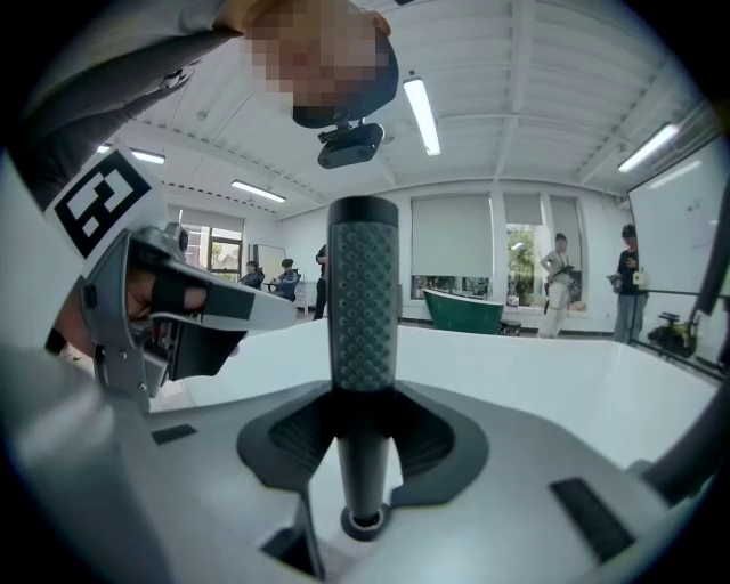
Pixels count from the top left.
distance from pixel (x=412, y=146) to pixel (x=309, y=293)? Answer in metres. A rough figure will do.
3.4 metres.
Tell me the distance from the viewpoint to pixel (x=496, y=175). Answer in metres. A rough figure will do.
2.1 metres.
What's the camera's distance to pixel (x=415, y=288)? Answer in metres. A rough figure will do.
3.2 metres.
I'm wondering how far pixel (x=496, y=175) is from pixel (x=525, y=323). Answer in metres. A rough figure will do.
2.5 metres.
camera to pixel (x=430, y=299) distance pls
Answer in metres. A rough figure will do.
2.4 metres.
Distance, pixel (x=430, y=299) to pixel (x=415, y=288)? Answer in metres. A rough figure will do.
0.8 metres.
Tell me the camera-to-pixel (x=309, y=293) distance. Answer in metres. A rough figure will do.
3.7 metres.
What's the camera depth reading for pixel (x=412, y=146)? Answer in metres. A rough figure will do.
2.0 metres.
